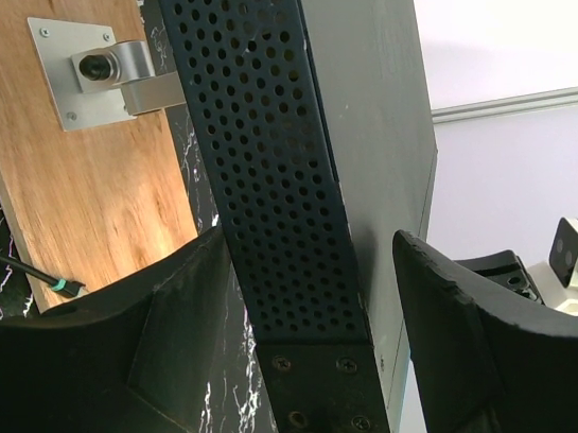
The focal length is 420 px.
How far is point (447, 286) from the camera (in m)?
0.09
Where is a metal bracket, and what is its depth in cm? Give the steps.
Position in the image: (102, 80)
Endpoints: (46, 79), (148, 47)
Apparent size = sqrt((148 - 46)^2 + (79 - 47)^2) = 107 px
Actual size: about 9.2 cm
Depth = focal length * actual size / apparent size = 420 * 9.2 / 107 = 36.1 cm
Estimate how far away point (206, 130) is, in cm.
12.5
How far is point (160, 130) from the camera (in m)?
0.50
